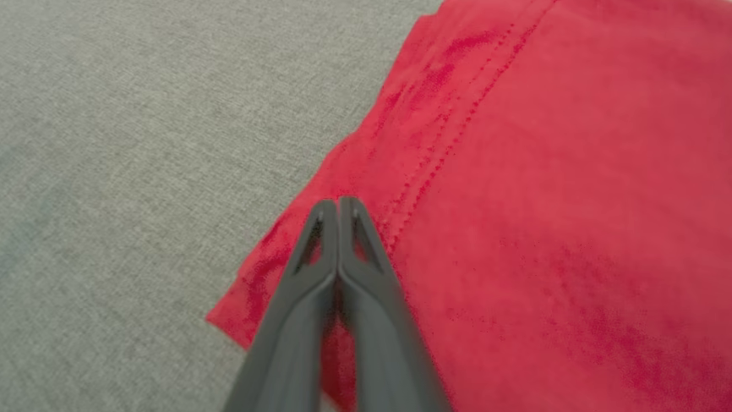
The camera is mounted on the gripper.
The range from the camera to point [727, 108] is 10 cm.
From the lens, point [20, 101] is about 19 cm away.
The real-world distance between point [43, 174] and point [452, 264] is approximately 18 cm.
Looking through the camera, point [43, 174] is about 16 cm away.
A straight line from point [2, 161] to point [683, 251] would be 25 cm long.
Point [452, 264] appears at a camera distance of 9 cm.
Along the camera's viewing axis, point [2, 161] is 17 cm out.
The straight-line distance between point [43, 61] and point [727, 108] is 29 cm.
